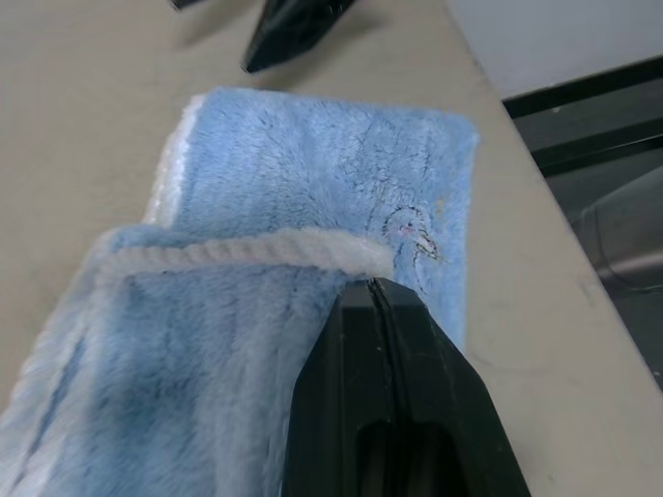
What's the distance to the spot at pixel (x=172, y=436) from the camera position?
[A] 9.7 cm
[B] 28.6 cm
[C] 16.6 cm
[A]
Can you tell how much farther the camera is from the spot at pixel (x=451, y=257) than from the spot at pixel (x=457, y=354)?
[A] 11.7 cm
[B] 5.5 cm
[B]
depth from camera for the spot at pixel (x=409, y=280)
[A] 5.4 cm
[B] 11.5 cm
[B]
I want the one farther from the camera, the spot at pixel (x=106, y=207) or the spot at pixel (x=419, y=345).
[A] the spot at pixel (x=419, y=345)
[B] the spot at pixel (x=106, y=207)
[B]
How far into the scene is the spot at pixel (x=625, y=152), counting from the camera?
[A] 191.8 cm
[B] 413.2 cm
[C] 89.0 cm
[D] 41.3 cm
[C]
